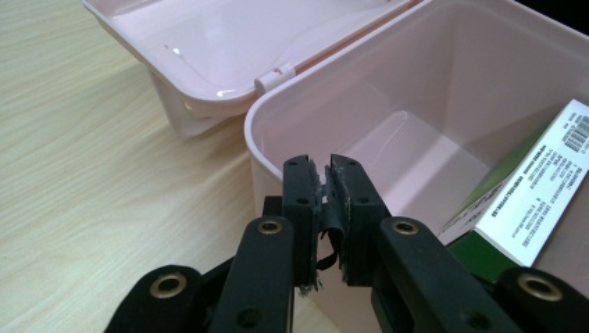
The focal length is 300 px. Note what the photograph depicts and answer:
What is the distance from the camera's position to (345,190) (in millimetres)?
87

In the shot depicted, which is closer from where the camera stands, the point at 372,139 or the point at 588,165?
the point at 588,165

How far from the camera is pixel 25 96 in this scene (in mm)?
285

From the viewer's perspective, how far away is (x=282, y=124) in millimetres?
158

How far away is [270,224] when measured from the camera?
75 millimetres

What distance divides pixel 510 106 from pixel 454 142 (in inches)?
2.48

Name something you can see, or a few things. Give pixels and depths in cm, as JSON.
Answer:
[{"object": "white-and-green label", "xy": [534, 188], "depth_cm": 16.2}]

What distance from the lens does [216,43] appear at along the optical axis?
21.5cm

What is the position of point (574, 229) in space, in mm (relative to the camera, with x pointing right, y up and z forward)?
(158, -36, 169)

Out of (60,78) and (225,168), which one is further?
(60,78)

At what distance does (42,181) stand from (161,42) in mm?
151

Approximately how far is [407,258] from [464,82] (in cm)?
24.6

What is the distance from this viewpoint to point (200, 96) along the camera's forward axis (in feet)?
0.493

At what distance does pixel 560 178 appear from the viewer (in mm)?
167

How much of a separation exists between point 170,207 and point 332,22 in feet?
0.632

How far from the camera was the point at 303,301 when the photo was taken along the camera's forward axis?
209 millimetres

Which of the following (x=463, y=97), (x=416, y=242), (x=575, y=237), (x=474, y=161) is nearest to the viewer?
(x=416, y=242)

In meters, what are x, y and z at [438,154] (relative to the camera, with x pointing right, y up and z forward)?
(0.138, 0.012, 0.289)
